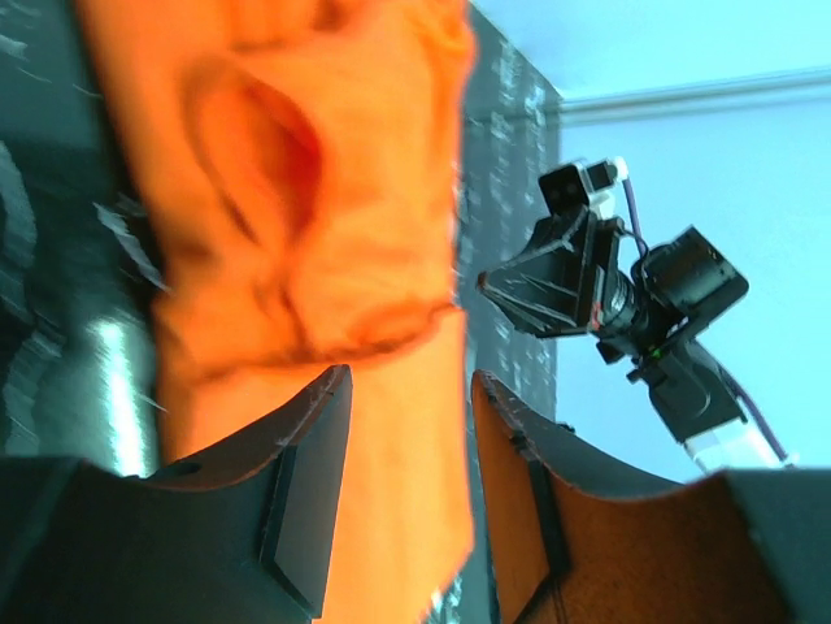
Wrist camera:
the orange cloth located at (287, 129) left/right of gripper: left
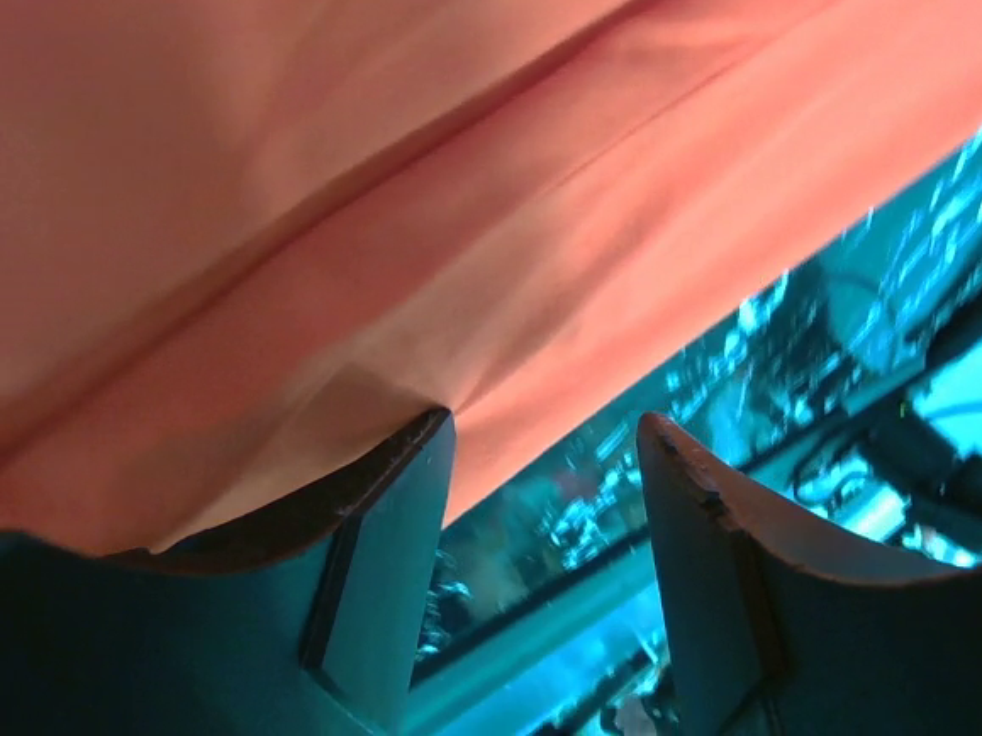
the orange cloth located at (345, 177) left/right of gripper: left
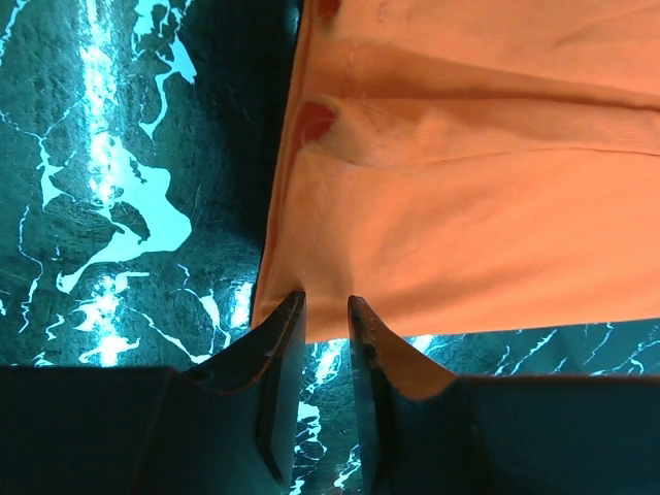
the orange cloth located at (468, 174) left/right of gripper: right
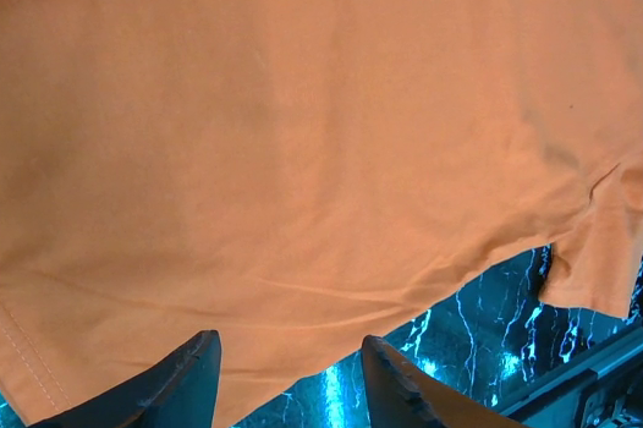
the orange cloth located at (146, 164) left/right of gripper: left
